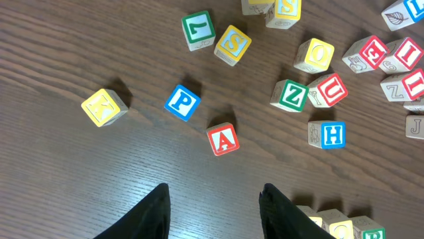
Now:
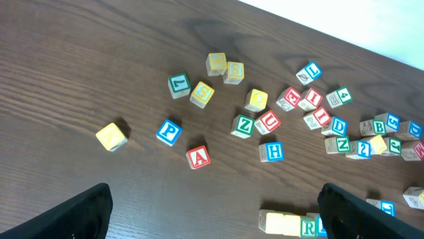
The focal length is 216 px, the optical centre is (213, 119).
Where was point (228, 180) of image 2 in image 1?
[261, 166]
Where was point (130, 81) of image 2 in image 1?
[128, 23]
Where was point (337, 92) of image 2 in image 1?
out of view
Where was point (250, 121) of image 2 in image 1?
[301, 90]
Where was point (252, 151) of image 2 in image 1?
[298, 129]
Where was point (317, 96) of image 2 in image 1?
[415, 51]
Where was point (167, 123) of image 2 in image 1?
[180, 91]
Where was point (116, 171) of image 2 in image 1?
[115, 150]
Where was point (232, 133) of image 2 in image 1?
[272, 104]
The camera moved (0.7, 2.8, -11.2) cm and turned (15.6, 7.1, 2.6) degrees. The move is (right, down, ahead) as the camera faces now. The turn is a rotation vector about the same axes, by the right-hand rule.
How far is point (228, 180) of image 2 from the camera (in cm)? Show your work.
Match in image 1: (261, 166)
Lens distortion: small
Corrected for the turn = (261, 166) rotated by (-15.6, -7.1, -2.6) degrees = (240, 230)
Parallax in y = 230 − 180 = 50 px
Pixels from centre = 230 − 119 = 111 px
Depth = (focal length × move down − pixels from centre × move ahead) ÷ parallax = (216 × 2.8 − 111 × (-11.2)) ÷ 50 = (604.8 − (-1243.2)) ÷ 50 = 1848 ÷ 50 = 37.0 cm
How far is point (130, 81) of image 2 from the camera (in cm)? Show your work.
Match in image 1: (128, 23)
Lens distortion: small
Corrected for the turn = (128, 23) rotated by (-15.6, -7.1, -2.6) degrees = (100, 88)
Parallax in x = 100 − 130 = -30 px
Pixels from centre = 100 − 213 = -113 px
Depth = (focal length × move right − pixels from centre × move ahead) ÷ parallax = (216 × 0.7 − (-113) × (-11.2)) ÷ (-30) = (151.2 − 1265.6) ÷ (-30) = -1114.4 ÷ (-30) = 37.1 cm
